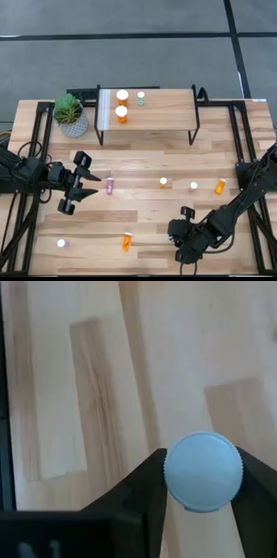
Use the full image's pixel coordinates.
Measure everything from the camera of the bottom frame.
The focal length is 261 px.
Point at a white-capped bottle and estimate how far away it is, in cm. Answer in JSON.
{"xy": [203, 472], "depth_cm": 8.5}
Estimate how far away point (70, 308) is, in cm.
20.3
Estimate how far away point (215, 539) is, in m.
0.160
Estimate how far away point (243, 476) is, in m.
0.084
